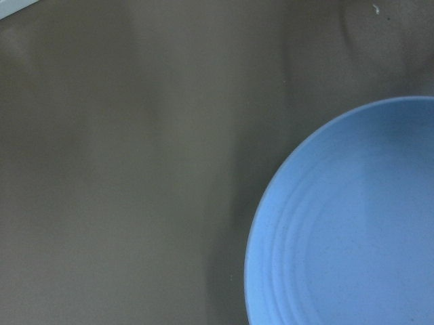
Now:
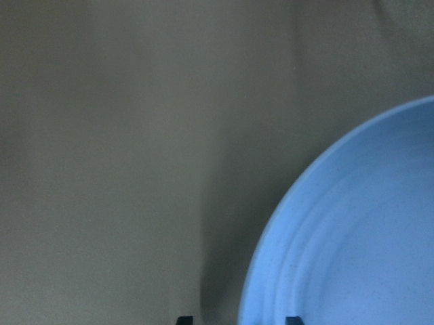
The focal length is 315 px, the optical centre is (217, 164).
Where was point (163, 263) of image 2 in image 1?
[188, 227]
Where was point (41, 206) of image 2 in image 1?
[98, 185]
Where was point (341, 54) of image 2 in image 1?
[318, 71]
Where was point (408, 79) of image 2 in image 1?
[369, 88]
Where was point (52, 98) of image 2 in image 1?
[106, 106]
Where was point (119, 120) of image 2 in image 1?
[155, 121]
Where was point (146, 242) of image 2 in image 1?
[176, 211]
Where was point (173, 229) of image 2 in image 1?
[196, 201]
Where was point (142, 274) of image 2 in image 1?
[173, 235]
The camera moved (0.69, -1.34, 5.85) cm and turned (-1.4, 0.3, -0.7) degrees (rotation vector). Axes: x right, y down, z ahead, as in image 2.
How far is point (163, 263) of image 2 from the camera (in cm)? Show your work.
In image 1: (188, 227)
Lens distortion: small
Corrected for the turn = (188, 227) rotated by (1.4, -0.3, 0.7) degrees = (186, 219)
Disparity in y = 219 - 263 = -44 px
Pixels from centre = 219 - 164 = 55 px
Depth = (focal length × move down - pixels from centre × move ahead) / disparity = (315 × (-1.34) - 55 × 5.85) / (-44) = (-422.1 - 321.75) / (-44) = -743.85 / (-44) = 16.9 cm
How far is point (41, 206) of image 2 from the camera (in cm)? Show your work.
In image 1: (98, 185)
Lens distortion: small
Corrected for the turn = (98, 185) rotated by (1.4, -0.3, 0.7) degrees = (96, 176)
Disparity in x = 96 - 41 = 55 px
Pixels from centre = 96 - 217 = -121 px
Depth = (focal length × move right - pixels from centre × move ahead) / disparity = (315 × 0.69 - (-121) × 5.85) / 55 = (217.35 - (-707.85)) / 55 = 925.2 / 55 = 16.8 cm
